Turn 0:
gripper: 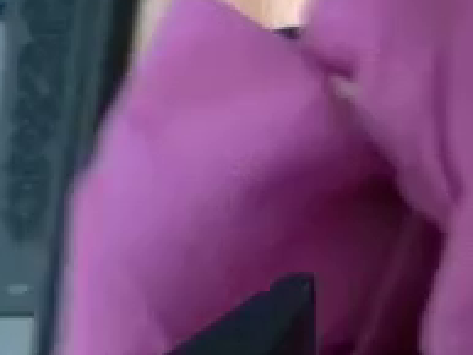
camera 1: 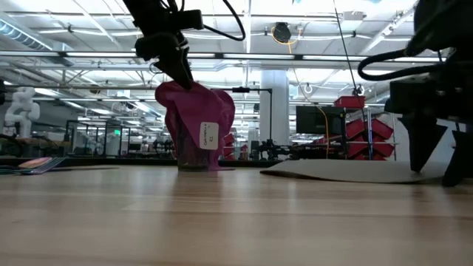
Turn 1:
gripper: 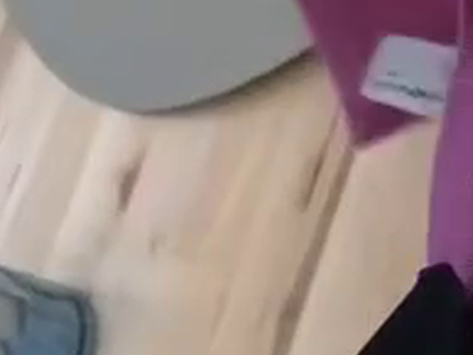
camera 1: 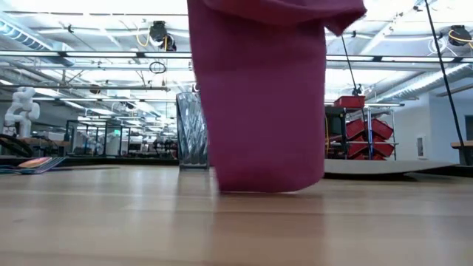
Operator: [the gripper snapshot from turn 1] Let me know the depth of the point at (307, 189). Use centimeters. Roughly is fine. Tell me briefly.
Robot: Somewhere near 39 cm.
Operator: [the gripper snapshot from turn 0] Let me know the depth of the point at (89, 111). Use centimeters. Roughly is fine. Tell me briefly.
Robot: Roughly 39 cm.
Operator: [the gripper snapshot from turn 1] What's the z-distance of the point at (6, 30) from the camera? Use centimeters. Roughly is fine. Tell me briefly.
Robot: Maybe 57 cm.
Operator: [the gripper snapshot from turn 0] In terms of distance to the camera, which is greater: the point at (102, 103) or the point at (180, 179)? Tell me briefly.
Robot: The point at (102, 103), by depth.
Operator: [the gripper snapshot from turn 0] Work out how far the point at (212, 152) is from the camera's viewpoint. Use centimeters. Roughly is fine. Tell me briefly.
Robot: 14 cm or so.
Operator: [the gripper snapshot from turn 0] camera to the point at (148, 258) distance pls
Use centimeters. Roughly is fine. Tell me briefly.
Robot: The point at (148, 258) sits about 14 cm away.
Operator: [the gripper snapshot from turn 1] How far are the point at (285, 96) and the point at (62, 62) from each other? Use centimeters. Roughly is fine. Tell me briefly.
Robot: The distance is about 17 cm.
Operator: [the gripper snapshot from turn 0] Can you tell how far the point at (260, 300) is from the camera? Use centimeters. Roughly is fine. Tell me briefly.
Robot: I'd estimate 10 cm.
